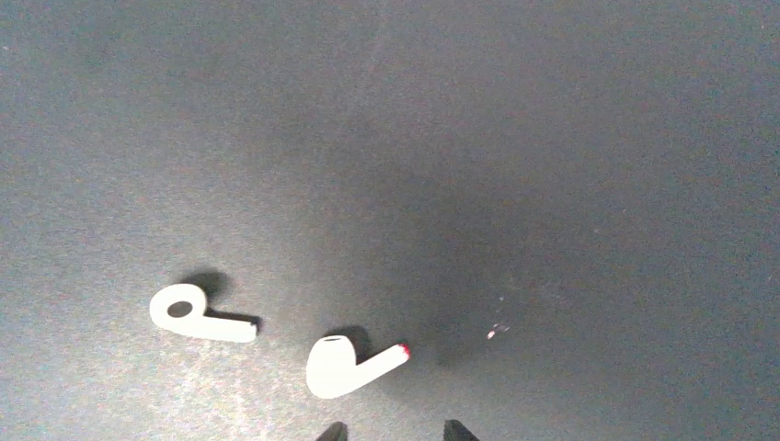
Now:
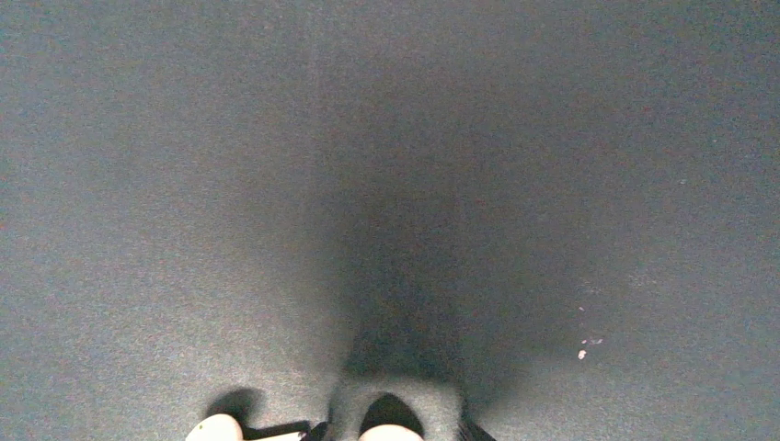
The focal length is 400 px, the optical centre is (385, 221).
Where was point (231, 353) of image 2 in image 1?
[223, 240]
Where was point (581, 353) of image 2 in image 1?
[491, 333]
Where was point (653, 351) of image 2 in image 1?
[541, 350]
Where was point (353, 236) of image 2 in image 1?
[355, 184]
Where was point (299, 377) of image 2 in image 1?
[269, 279]
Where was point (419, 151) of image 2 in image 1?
[425, 142]
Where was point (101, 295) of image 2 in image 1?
[138, 157]
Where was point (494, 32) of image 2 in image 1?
[502, 84]
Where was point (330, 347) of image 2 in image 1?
[304, 263]
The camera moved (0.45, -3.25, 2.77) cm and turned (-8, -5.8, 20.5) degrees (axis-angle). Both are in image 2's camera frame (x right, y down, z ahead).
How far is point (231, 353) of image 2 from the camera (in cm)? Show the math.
Match in image 1: (223, 240)
Lens distortion: small
With the camera's turn undone = (223, 240) rotated by (8, 5.8, -20.5) degrees = (275, 232)
Shift in y = 232 - 353 = -121 px
Pixels from centre = 232 - 221 = 11 px
Depth = (focal length · move down - pixels from centre · move ahead) / shift = (400 · (-3.25) - 11 · 2.77) / (-121) = (-1300 - 30.47) / (-121) = -1330.47 / (-121) = 11.0 cm
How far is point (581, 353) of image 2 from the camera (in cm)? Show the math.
Match in image 1: (491, 333)
Lens distortion: small
With the camera's turn undone = (491, 333) rotated by (8, 5.8, -20.5) degrees = (556, 227)
Shift in y = 227 - 353 = -126 px
Pixels from centre = 227 - 221 = 6 px
Depth = (focal length · move down - pixels from centre · move ahead) / shift = (400 · (-3.25) - 6 · 2.77) / (-126) = (-1300 - 16.62) / (-126) = -1316.62 / (-126) = 10.4 cm
